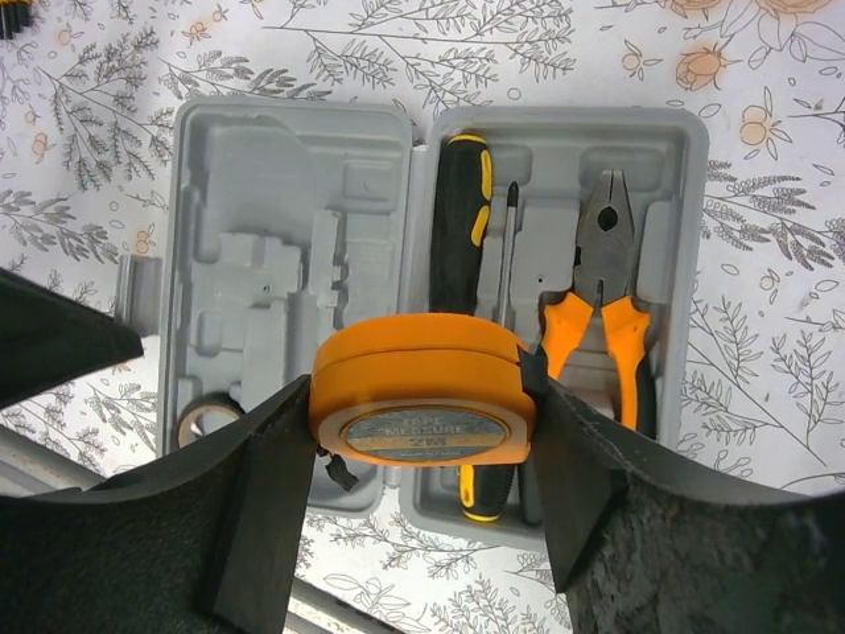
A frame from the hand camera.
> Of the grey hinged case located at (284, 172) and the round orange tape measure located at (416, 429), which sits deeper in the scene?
The grey hinged case lies farther out.
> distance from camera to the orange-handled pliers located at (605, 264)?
Looks like 22.6 centimetres.
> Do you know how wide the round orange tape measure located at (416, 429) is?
Probably around 5.0 centimetres.
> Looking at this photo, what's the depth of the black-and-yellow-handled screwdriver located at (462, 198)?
Approximately 23.3 centimetres.
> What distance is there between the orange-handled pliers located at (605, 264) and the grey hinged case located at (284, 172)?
Somewhere around 17.1 centimetres.
